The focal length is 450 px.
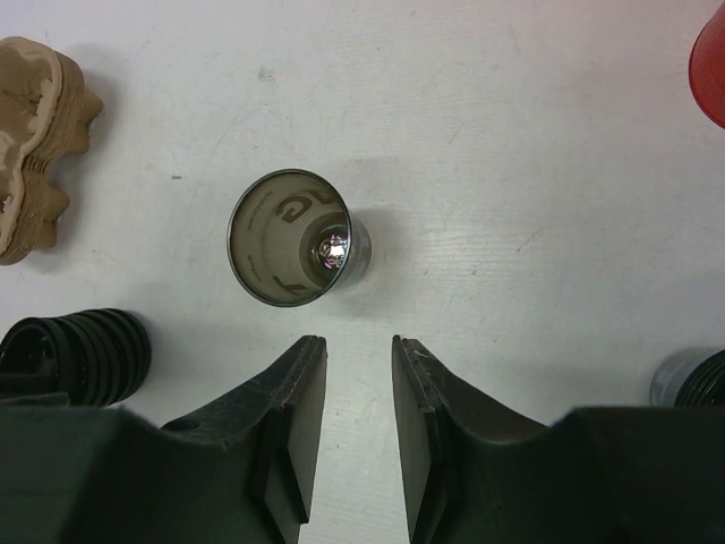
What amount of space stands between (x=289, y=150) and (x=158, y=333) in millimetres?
216

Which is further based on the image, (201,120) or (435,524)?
(201,120)

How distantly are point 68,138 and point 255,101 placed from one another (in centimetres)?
18.7

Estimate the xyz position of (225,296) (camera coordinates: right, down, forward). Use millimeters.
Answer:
(-122, 24, 405)

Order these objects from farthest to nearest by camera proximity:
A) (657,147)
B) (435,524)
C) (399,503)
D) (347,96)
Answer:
(347,96) → (399,503) → (657,147) → (435,524)

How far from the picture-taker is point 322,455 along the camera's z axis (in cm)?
36.7

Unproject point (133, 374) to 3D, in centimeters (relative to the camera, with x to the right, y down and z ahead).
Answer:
(-20.5, 9.4, 39.9)

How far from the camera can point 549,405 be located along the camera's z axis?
12.37 inches

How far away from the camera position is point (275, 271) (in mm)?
334

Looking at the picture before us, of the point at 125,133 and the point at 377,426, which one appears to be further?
the point at 125,133

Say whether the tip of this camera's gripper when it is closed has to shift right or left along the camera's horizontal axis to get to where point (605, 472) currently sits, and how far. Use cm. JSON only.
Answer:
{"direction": "right", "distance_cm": 1.9}

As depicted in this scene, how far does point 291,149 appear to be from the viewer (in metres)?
0.393

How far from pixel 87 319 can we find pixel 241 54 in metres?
0.275

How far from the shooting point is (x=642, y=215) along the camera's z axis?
0.303 meters

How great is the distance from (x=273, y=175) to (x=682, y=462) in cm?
28.2

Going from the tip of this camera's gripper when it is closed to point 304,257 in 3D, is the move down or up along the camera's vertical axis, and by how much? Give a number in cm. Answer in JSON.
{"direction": "up", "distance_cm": 2.9}

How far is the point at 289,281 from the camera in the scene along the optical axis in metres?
0.339

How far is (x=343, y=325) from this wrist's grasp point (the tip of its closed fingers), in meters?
0.220

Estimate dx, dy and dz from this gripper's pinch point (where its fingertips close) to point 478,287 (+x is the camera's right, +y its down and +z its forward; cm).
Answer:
(9.2, -0.6, 18.6)

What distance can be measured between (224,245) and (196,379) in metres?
0.126

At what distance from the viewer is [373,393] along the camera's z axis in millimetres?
356

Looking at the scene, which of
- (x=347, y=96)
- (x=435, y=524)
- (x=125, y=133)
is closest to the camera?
(x=435, y=524)

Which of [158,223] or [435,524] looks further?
[158,223]

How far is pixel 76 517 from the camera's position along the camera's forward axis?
28 mm

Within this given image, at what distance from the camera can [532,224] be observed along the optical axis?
1.068 ft

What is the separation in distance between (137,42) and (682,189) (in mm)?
509

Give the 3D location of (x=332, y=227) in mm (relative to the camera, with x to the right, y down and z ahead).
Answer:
(-23, -36, 374)
